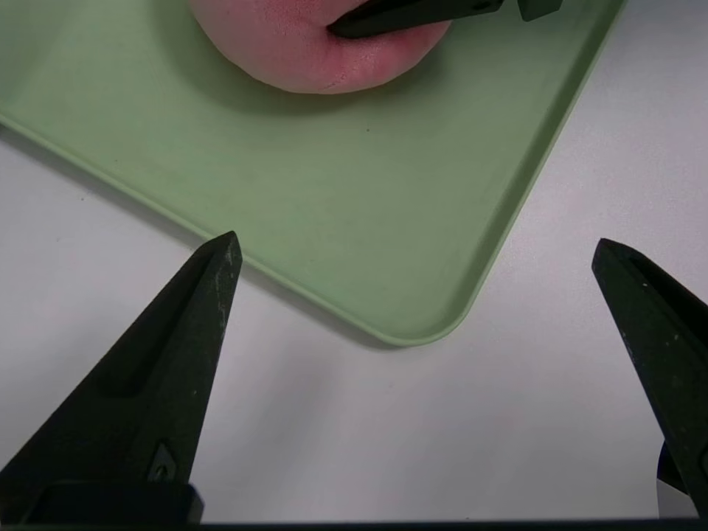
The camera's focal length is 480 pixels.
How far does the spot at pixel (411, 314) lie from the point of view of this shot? 236 millimetres
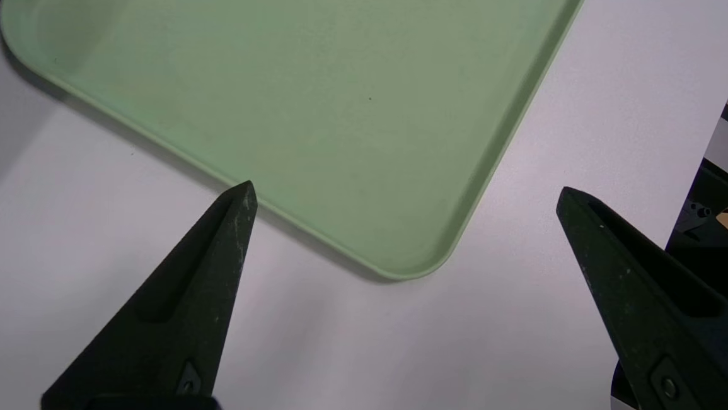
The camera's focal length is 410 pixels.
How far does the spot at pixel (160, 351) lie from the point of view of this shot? 69 millimetres
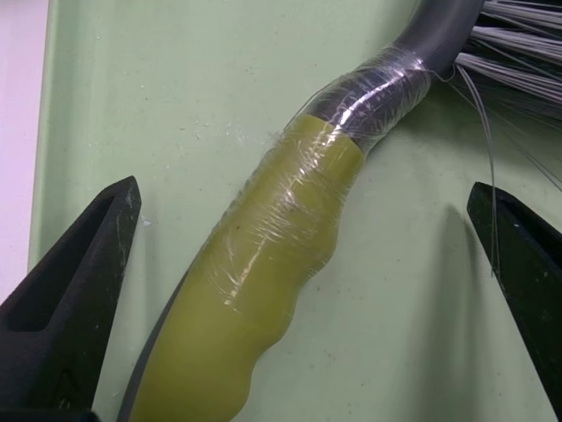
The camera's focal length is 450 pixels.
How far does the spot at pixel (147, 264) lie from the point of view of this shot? 133 millimetres
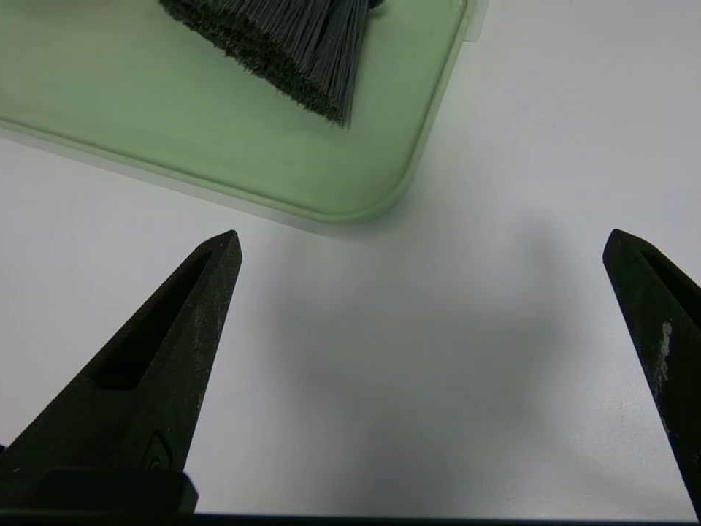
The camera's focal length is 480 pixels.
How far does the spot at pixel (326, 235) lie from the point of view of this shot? 218 millimetres
